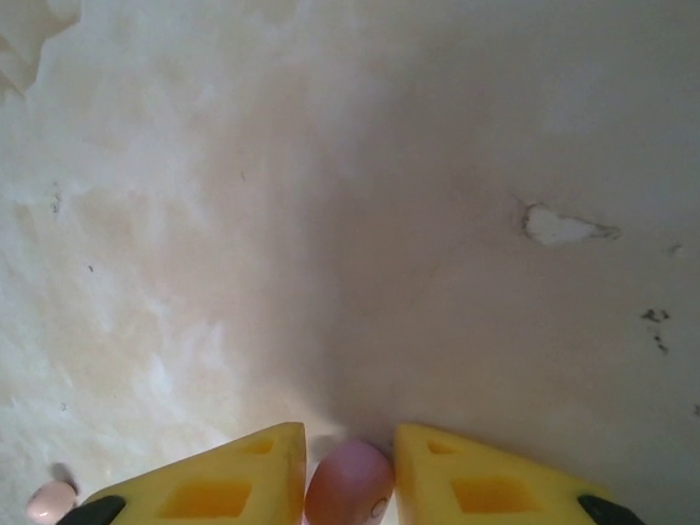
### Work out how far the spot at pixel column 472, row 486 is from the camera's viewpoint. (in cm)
Around 7.1 cm.

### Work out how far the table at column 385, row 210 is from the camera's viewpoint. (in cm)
Around 7.7 cm.

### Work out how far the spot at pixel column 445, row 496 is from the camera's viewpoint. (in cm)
Around 6.4 cm.

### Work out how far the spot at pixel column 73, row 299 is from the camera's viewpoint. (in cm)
Around 14.2 cm.

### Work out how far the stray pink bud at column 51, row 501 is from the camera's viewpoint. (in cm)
Around 18.4 cm.

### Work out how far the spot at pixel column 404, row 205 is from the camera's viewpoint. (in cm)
Around 7.5 cm.

